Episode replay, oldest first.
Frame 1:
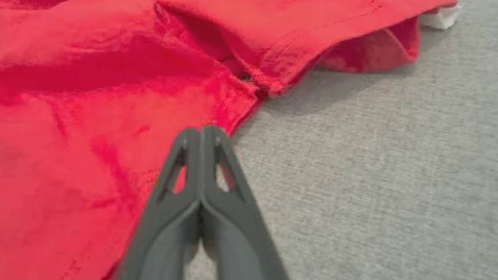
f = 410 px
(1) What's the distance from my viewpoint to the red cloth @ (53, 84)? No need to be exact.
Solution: approx. 21cm
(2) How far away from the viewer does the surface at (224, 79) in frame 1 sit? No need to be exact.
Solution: approx. 21cm
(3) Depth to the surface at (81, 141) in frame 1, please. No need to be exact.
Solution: approx. 19cm
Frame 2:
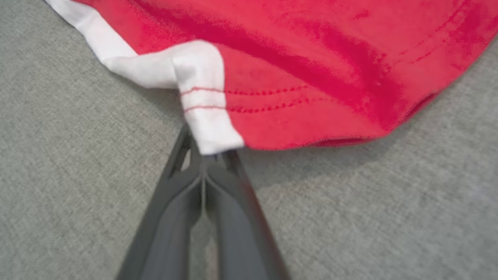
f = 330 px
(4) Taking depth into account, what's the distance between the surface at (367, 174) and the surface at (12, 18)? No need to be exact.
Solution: approx. 21cm
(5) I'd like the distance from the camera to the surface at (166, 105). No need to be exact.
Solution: approx. 13cm
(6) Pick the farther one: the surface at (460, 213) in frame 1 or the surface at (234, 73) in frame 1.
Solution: the surface at (234, 73) in frame 1
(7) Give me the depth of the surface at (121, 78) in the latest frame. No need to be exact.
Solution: approx. 14cm
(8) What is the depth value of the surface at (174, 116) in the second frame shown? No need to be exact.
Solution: approx. 12cm
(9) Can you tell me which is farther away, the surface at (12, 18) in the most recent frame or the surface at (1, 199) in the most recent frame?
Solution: the surface at (12, 18) in the most recent frame
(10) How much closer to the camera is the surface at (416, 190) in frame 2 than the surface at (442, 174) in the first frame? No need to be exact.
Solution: 6cm
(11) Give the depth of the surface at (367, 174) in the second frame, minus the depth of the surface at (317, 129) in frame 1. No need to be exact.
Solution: -8cm
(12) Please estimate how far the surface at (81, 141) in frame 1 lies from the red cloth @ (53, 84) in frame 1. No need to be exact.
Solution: approx. 4cm
